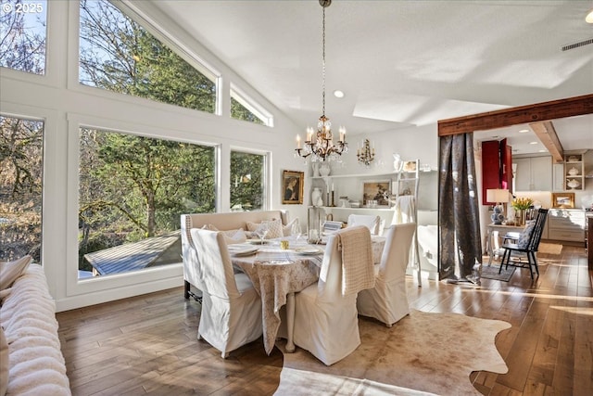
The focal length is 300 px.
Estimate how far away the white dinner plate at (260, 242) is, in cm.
332.5
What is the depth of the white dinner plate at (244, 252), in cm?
267.3
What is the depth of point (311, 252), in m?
2.711
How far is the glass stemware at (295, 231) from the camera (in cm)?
449.6
